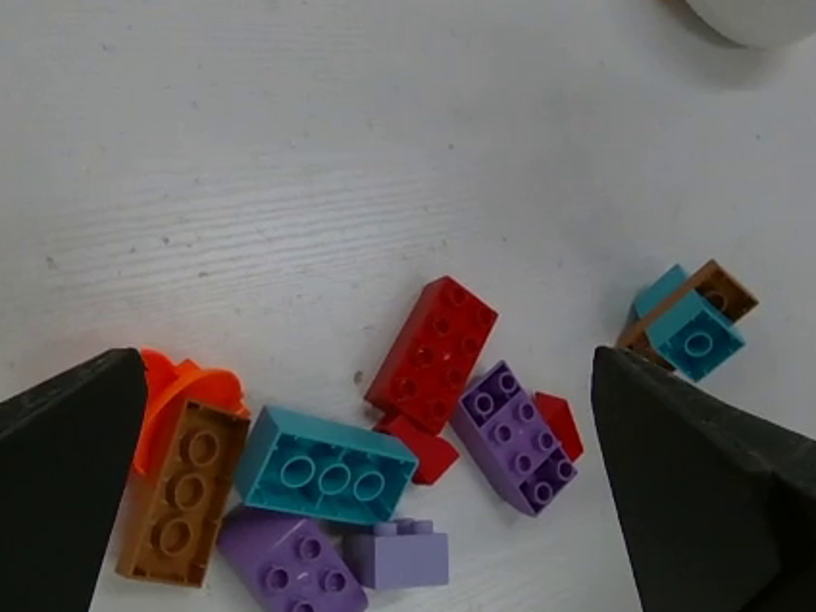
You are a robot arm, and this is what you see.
Question: If the purple brick at (285, 561) were nudged away from the picture's centre line, which way would it travel, left or right?
Answer: left

Question: A graduated filter darkens the photo progressively toward its bottom edge. Which of the teal brick at (306, 464) or the purple brick at (285, 561) gets darkened more?
Answer: the purple brick

